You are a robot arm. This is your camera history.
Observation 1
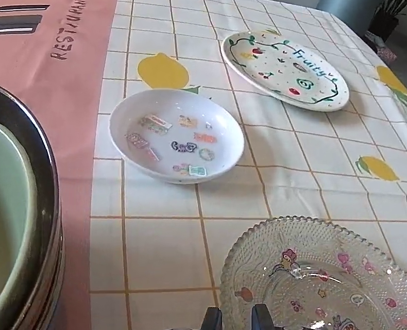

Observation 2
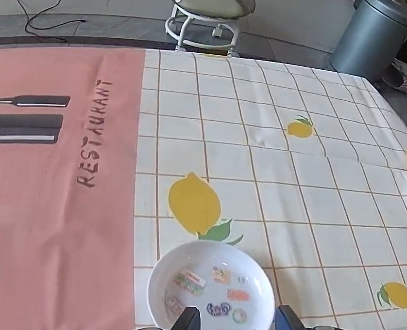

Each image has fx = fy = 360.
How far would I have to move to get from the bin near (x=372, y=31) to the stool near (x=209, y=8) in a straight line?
~0.65 meters
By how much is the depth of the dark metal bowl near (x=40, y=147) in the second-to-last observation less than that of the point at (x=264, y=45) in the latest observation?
1.34 meters
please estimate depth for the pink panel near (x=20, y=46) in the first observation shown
~0.31 meters
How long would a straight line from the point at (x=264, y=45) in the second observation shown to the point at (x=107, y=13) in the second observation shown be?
~0.66 meters
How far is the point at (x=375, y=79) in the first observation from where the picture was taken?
~0.46 meters
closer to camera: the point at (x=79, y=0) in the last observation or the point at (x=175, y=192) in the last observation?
the point at (x=175, y=192) in the last observation
